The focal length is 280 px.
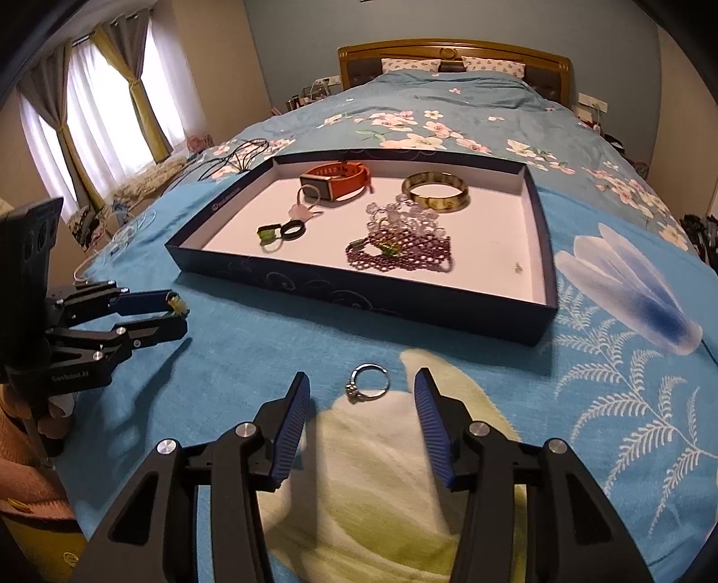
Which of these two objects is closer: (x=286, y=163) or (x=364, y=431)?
(x=364, y=431)

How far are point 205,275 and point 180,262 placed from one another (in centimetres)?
3.5

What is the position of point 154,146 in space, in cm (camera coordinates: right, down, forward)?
(-181.2, -144.2, 157.9)

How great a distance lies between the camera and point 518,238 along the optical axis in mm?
181

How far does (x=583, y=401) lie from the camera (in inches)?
3.96

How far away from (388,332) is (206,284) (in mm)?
158

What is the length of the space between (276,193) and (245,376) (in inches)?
8.95

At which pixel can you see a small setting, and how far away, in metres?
(368, 381), 0.132 metres

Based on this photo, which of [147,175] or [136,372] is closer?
[136,372]

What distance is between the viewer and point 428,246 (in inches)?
7.07

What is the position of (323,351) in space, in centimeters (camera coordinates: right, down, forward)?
(-2.0, 2.2, 14.8)

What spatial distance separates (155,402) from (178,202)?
1.225 feet

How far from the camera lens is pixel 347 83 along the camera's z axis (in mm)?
1728

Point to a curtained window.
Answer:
(90, 117)

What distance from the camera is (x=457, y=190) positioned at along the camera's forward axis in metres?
0.23

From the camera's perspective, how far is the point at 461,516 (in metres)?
0.08

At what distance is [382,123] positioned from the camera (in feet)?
1.84

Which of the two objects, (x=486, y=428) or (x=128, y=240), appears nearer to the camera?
(x=486, y=428)

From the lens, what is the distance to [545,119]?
2.563 ft
